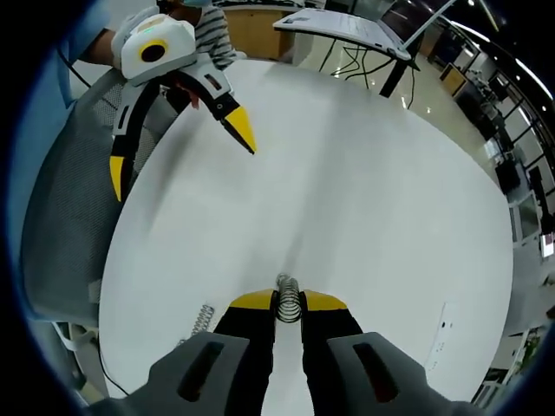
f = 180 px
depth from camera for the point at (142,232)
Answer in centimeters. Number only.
19.9

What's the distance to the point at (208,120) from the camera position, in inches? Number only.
10.5

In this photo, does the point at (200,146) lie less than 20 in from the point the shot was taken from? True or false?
true

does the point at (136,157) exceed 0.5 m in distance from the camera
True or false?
false

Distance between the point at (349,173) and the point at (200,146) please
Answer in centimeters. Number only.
22.8

